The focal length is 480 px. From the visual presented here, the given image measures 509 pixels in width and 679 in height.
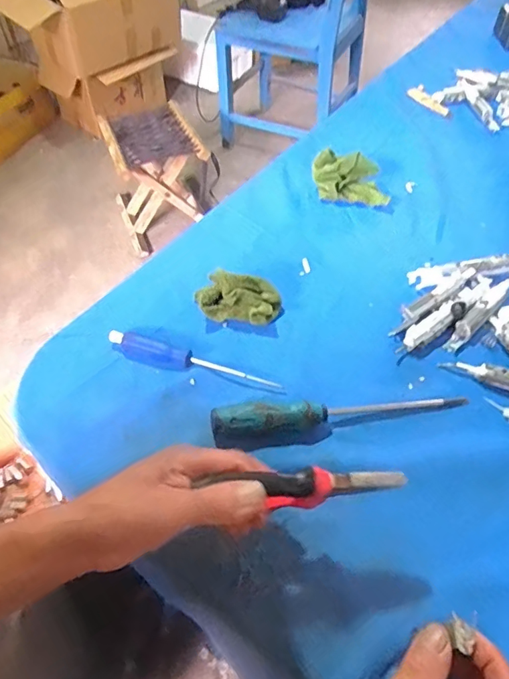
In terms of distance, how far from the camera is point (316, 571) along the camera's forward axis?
387 millimetres

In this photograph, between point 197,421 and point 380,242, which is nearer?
point 197,421

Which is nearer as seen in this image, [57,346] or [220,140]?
[57,346]

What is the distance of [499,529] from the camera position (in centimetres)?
40.7

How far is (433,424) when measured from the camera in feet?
1.51

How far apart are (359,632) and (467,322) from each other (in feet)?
1.08

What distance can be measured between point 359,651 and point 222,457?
17.4 centimetres

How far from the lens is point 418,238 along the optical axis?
640 mm

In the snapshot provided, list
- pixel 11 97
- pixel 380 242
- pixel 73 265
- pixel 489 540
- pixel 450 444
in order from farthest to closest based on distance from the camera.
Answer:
pixel 11 97 → pixel 73 265 → pixel 380 242 → pixel 450 444 → pixel 489 540

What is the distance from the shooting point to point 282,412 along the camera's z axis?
0.45m

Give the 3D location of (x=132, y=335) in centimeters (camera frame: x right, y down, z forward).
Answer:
(-13.2, -0.5, 52.3)

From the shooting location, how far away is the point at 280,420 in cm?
44.5

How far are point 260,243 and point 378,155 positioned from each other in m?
0.27

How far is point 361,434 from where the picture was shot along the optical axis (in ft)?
1.49

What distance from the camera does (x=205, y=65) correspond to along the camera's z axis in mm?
1844

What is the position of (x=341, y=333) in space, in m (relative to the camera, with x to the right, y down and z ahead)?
(0.097, -0.007, 0.538)

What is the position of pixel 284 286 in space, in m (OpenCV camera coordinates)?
(0.036, -0.063, 0.579)

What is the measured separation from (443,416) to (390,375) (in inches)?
2.59

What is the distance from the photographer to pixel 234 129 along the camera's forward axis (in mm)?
1929

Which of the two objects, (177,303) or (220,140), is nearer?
(177,303)

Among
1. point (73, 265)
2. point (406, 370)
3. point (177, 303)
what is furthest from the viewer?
point (73, 265)

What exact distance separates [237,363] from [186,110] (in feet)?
5.70

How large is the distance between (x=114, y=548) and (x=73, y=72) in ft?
6.48
